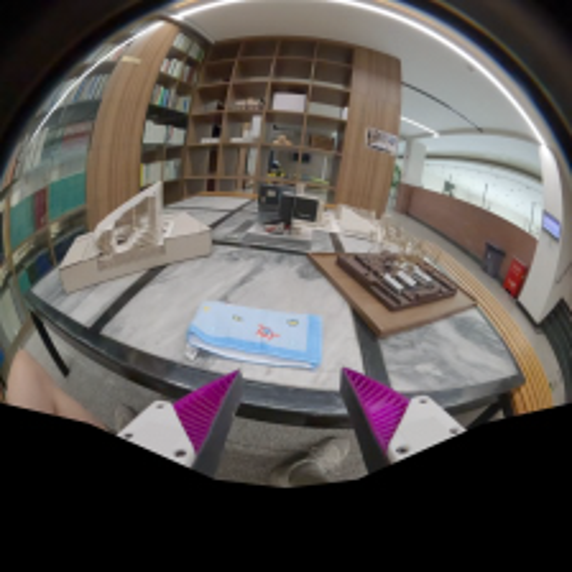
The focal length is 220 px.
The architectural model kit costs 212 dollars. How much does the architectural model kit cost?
212 dollars
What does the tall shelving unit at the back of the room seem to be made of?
Wood
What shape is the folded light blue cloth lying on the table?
The folded cloth is roughly rectangular.
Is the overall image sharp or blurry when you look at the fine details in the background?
Blurry
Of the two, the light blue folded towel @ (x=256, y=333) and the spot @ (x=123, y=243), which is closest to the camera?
the light blue folded towel
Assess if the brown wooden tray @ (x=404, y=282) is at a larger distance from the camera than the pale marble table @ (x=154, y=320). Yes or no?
yes
